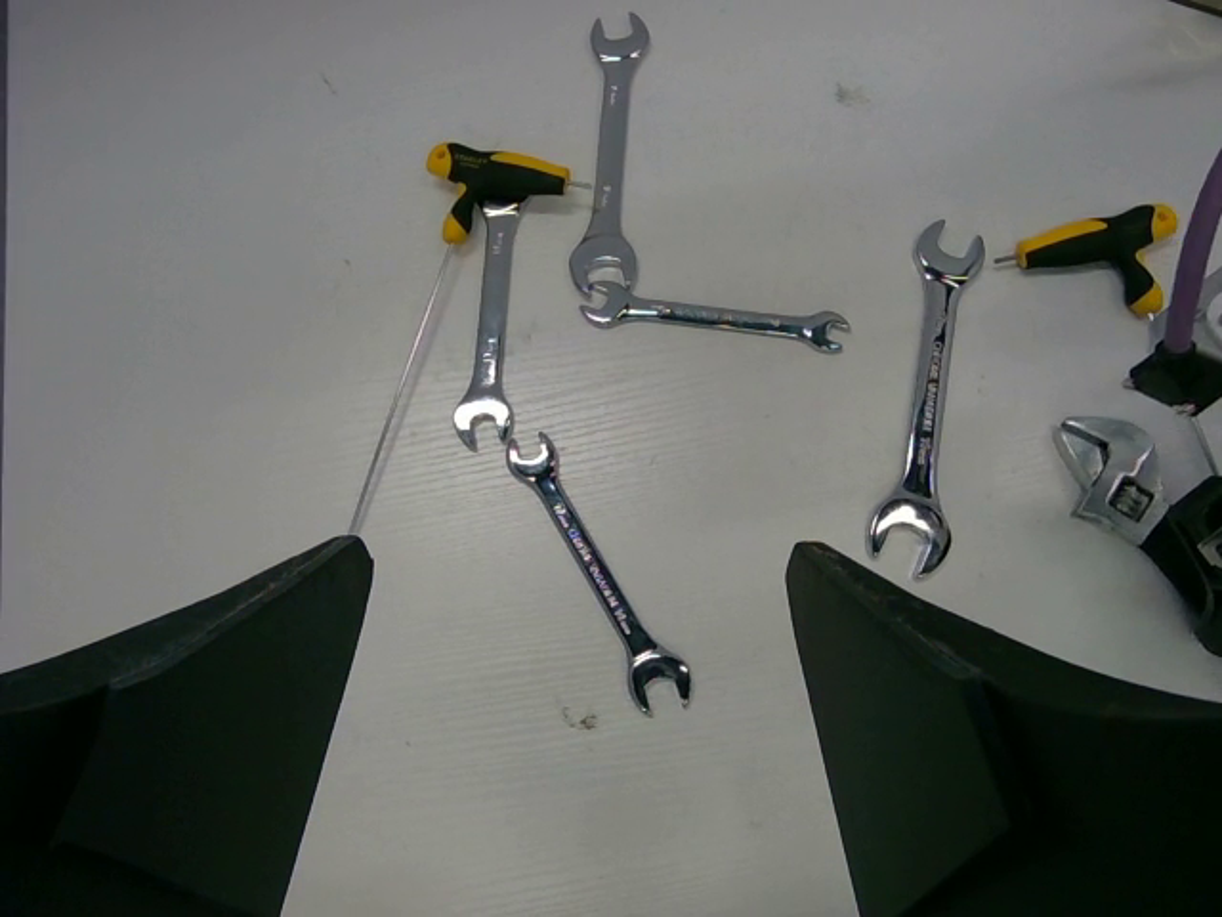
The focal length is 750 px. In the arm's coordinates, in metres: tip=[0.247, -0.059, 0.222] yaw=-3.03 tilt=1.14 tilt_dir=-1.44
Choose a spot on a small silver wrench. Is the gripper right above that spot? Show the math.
Small silver wrench: at (600, 581)
Where the gripper would land: (608, 618)
Error right in the picture ≈ -0.004 m
Error up in the picture ≈ 0.018 m
Picture right, in the arm's axes = (cos(yaw), sin(yaw)) = (cos(-3.03), sin(-3.03)) = (-0.994, -0.111)
Picture up, in the arm's axes = (-sin(yaw), cos(yaw)) = (0.111, -0.994)
Move = error right × picture right + error up × picture up = -0.004 × (-0.994, -0.111) + 0.018 × (0.111, -0.994) = (0.006, -0.017) m
New position = tip + move = (0.247, -0.059) + (0.006, -0.017) = (0.253, -0.076) m
Distance to move = √(0.006² + (-0.017)²) = 0.018 m
Lined up (within 0.02 m)? 0.018 < 0.02, so yes
